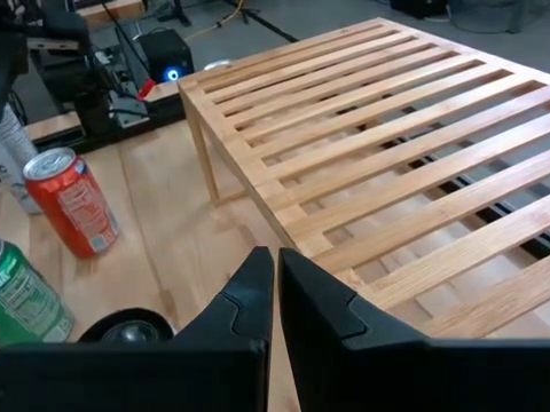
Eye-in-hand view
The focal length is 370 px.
<question>Image question: is the red can at (x=61, y=183) up or down from the green can at (x=0, y=295)?</question>
<answer>up</answer>
<question>right or left: to end up in the horizontal centre of the frame, which way does the green can at (x=0, y=295) move?</question>
<answer>right</answer>
<question>Tell me which way the red can at (x=61, y=183) should move sideways to be centred in the frame.</question>
<answer>right</answer>
<question>Is the red can at (x=61, y=183) thinner than 20 mm across? (Y/N)</question>
<answer>N</answer>
